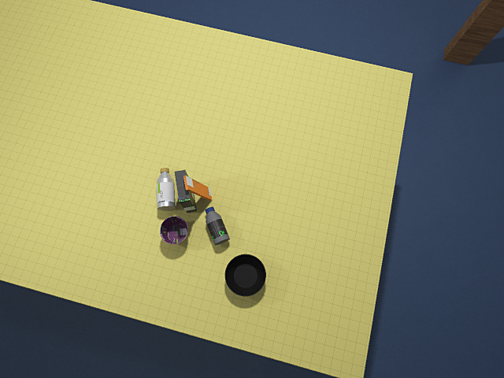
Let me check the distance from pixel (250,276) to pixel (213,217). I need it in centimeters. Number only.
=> 22.2
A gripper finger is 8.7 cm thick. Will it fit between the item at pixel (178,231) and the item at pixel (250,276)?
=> Yes.
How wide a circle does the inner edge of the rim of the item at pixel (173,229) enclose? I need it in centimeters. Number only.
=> 8.6
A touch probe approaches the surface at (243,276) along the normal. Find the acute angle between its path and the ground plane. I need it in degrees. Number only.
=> 90
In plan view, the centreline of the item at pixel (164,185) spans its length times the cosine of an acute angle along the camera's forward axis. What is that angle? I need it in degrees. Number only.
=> 7
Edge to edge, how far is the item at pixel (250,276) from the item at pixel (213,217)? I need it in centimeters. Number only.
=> 6.3
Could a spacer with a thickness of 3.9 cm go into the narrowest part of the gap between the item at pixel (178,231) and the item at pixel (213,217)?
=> Yes.
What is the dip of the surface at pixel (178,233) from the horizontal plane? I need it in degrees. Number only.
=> 0
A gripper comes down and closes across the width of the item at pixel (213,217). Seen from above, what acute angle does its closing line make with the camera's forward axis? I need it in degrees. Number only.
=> 67
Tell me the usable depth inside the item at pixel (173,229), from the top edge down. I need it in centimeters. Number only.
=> 6.1
